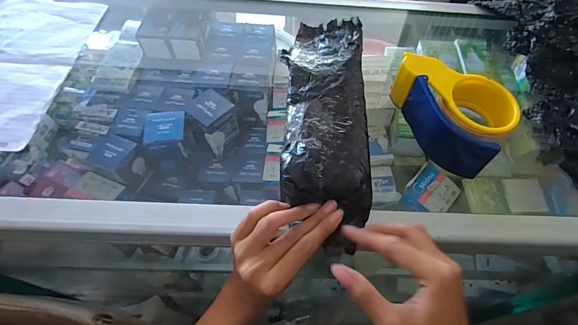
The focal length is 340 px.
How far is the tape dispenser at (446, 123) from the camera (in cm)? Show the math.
Edges: (398, 68), (515, 128)
True size ≈ 14.8 cm
Apparent size = √((515 - 398)² + (128 - 68)²) = 131 px
Distance = focal length · true size / apparent size = 340 · 14.8 / 131 = 38.4 cm
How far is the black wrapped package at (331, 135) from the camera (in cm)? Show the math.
Edges: (344, 18), (344, 225)
True size ≈ 21.1 cm
Apparent size = 225 - 18 = 207 px
Distance = focal length · true size / apparent size = 340 · 21.1 / 207 = 34.7 cm
